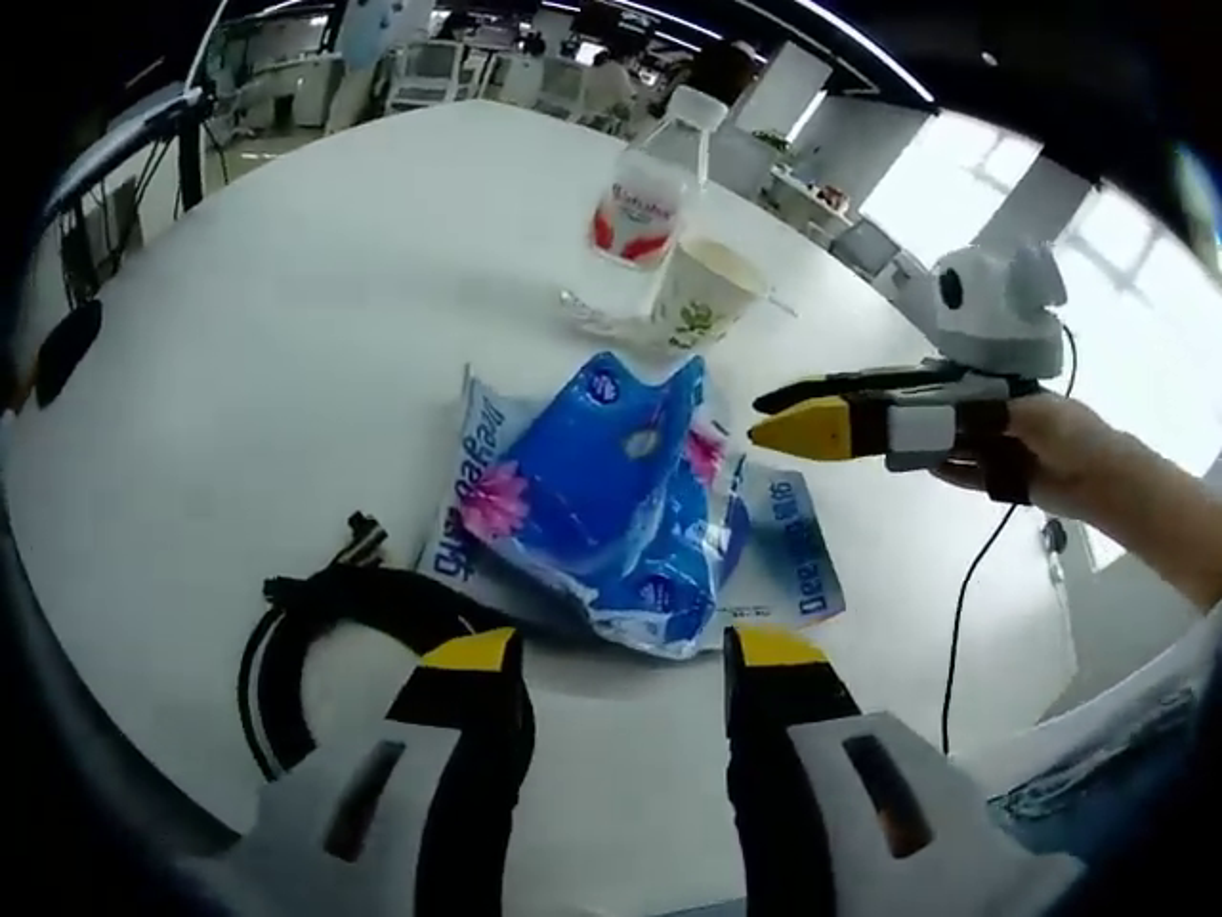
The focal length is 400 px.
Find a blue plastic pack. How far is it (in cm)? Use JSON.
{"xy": [608, 501], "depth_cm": 16.2}
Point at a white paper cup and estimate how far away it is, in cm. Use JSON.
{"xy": [711, 285], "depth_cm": 23.3}
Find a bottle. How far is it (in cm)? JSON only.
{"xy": [659, 176], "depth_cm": 18.1}
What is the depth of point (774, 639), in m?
0.10
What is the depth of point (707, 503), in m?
0.20
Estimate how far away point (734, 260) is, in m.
0.26
